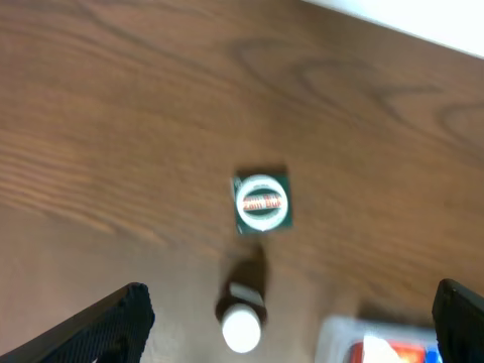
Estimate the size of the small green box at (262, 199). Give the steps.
Physical size ~ 6.4 cm
Opposite edges: (260, 174), (265, 231)
Apparent size = sqrt((265 - 260)**2 + (231 - 174)**2) = 57 px
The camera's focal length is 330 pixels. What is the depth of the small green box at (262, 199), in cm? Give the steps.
Depth = focal length * physical size / apparent size = 330 * 6.4 / 57 = 37.1 cm
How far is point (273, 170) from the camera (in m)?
0.405
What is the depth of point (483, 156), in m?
0.446
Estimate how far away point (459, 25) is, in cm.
41.7
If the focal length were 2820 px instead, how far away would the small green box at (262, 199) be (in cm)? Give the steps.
Depth = focal length * physical size / apparent size = 2820 * 6.4 / 57 = 316.6 cm
